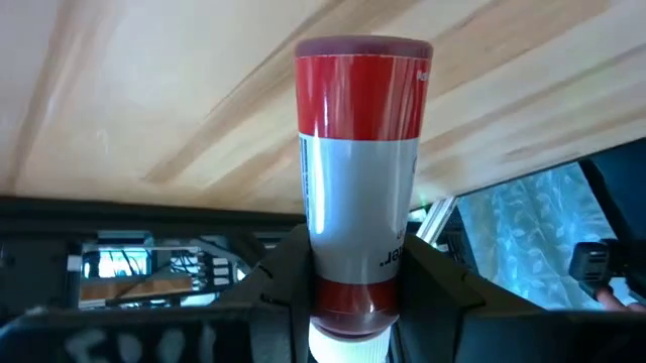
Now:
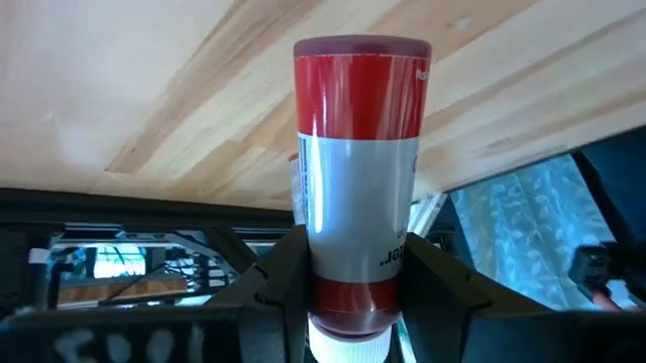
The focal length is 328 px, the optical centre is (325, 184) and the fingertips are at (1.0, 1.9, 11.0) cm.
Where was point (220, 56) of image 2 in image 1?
[267, 81]
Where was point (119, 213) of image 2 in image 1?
[150, 221]
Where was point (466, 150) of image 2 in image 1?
[481, 159]
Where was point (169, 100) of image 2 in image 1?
[213, 119]
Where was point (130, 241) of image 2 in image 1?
[155, 246]
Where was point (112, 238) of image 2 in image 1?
[140, 244]
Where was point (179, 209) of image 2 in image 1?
[204, 215]
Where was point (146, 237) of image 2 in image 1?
[172, 243]
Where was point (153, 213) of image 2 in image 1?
[181, 220]
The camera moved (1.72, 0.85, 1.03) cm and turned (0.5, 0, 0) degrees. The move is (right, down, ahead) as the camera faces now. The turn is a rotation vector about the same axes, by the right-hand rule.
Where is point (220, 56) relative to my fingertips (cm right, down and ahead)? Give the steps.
In image 1: (267, 81)
Lens distortion: small
With the camera's turn undone = (267, 81) rotated by (-0.5, 0, 0) degrees = (267, 84)
Parallax in x = 267 - 220 = 47 px
Pixels from centre = 267 - 325 = -58 px
Depth = (focal length × move right - pixels from centre × move ahead) / parallax = (328 × 1.72 - (-58) × 1.03) / 47 = (564.16 - (-59.74)) / 47 = 623.9 / 47 = 13.3 cm
Right of the camera = (x - centre x) × depth / focal length = (220 - 325) × 13.3 / 328 = -4.3 cm
Down from the camera = (y - centre y) × depth / focal length = (56 - 184) × 13.3 / 328 = -5.2 cm
Offset = (right, down, depth) - fingertips = (-4.3, -5.2, 13.3) - (1.0, 1.9, 11.0) = (-5.3, -7.1, 2.3) cm
Would the fingertips close on that exact spot? no
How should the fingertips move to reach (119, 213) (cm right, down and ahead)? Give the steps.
In image 1: (150, 221)
Lens distortion: small
With the camera's turn undone = (150, 221) rotated by (-0.5, 0, 0) degrees = (150, 224)
Parallax in x = 150 - 119 = 31 px
Pixels from centre = 150 - 325 = -175 px
Depth = (focal length × move right - pixels from centre × move ahead) / parallax = (328 × 1.72 - (-175) × 1.03) / 31 = (564.16 - (-180.25)) / 31 = 744.41 / 31 = 24.0 cm
Right of the camera = (x - centre x) × depth / focal length = (119 - 325) × 24.0 / 328 = -15.1 cm
Down from the camera = (y - centre y) × depth / focal length = (213 - 184) × 24.0 / 328 = 2.1 cm
Offset = (right, down, depth) - fingertips = (-15.1, 2.1, 24.0) - (1.0, 1.9, 11.0) = (-16.1, 0.2, 13.0) cm
Would the fingertips close on that exact spot? no
